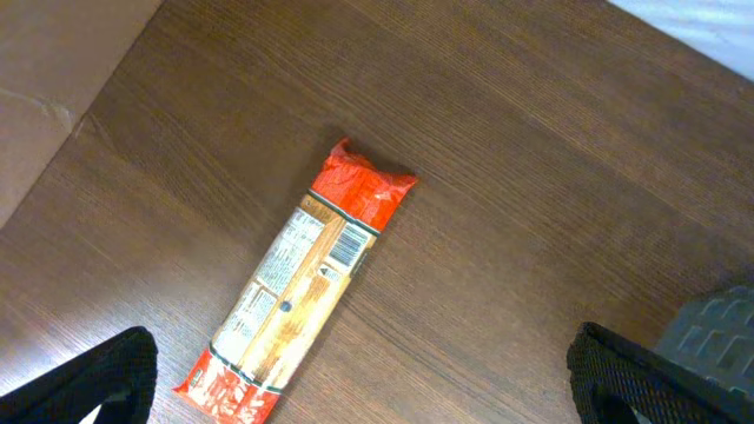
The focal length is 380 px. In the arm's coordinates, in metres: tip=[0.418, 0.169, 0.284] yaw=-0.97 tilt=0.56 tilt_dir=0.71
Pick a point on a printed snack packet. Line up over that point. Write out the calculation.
Printed snack packet: pixel (239, 376)
Where the gripper would land: (396, 276)
Gap right in the image ~ -0.146 m
Gap up in the image ~ -0.094 m
Image right, in the arm's axes = (cos(yaw), sin(yaw)) = (cos(-0.97), sin(-0.97)) = (0.565, -0.825)
Image up, in the arm's axes = (-sin(yaw), cos(yaw)) = (0.825, 0.565)
Move = gap right * image right + gap up * image up = -0.146 * (0.565, -0.825) + (-0.094) * (0.825, 0.565) = (-0.160, 0.067) m
New position = tip + move = (0.418, 0.169) + (-0.160, 0.067) = (0.258, 0.236) m
Length of the move = sqrt((-0.160)**2 + 0.067**2) = 0.173 m
Lined up before the move (within 0.02 m)? 0.173 >= 0.02, so no
